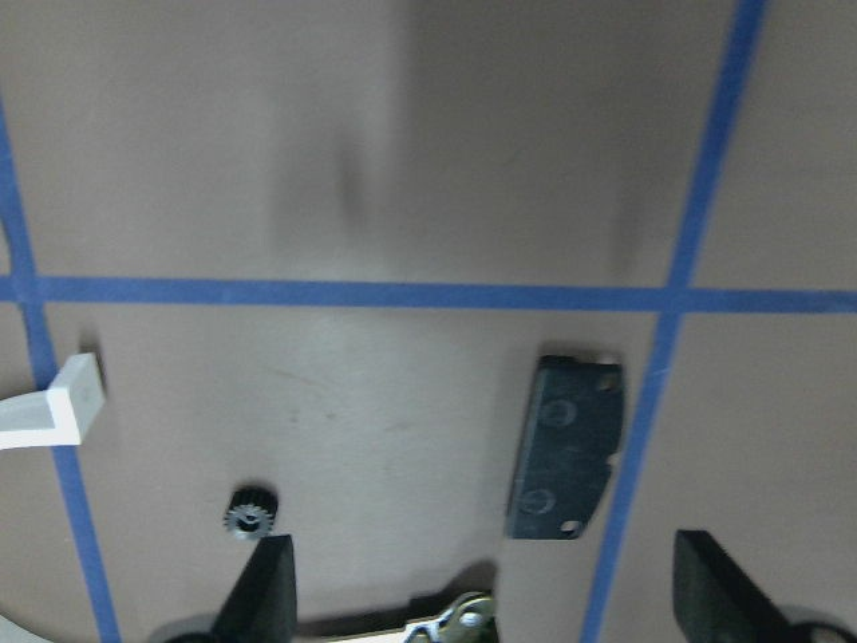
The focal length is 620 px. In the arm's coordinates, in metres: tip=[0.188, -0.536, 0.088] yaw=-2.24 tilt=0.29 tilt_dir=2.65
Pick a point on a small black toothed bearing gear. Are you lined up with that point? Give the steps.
Small black toothed bearing gear: pixel (251, 512)
Going straight down, the gripper lands at: (451, 374)
Error right in the image ~ -0.086 m
Error up in the image ~ -0.058 m
Image right, in the arm's axes = (cos(yaw), sin(yaw)) = (cos(-2.24), sin(-2.24)) = (-0.620, -0.784)
Image up, in the arm's axes = (-sin(yaw), cos(yaw)) = (0.784, -0.620)
Move = error right * image right + error up * image up = -0.086 * (-0.620, -0.784) + (-0.058) * (0.784, -0.620) = (0.008, 0.103) m
Goal = tip + move = (0.188, -0.536) + (0.008, 0.103) = (0.196, -0.433) m
Length of the move = sqrt(0.008**2 + 0.103**2) = 0.103 m
Lined up (within 0.02 m)? 0.103 >= 0.02, so no
